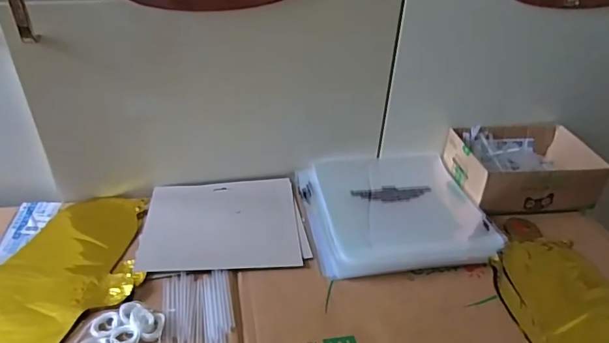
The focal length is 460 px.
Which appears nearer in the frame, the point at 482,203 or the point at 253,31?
the point at 482,203

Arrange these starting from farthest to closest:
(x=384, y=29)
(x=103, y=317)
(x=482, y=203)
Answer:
(x=384, y=29), (x=482, y=203), (x=103, y=317)

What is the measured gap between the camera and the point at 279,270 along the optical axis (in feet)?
1.792

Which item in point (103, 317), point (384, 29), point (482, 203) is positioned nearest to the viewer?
point (103, 317)

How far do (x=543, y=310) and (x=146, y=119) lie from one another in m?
0.567

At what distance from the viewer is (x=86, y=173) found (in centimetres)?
63.6

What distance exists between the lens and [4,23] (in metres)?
0.509

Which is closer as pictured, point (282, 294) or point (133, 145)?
point (282, 294)

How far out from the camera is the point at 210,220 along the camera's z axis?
23.88 inches

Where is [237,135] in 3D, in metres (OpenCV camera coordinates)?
(-0.106, -0.056, 0.734)

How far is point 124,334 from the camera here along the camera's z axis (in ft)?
1.527

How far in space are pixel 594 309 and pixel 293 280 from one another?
338 mm

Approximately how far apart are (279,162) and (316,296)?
0.284 m

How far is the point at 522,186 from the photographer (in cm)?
62.3

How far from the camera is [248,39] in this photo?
0.715 metres

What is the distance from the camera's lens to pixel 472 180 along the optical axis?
648 millimetres

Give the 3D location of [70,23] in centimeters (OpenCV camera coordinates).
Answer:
(-29.2, -18.4, 57.9)

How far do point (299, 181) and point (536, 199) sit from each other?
1.084 feet

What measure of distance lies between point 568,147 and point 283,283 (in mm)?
490

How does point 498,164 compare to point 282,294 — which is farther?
point 498,164

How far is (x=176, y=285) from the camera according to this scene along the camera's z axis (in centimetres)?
52.1

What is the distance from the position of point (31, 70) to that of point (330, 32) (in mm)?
418

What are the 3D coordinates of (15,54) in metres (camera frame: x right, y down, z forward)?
(-0.332, -0.134, 0.533)
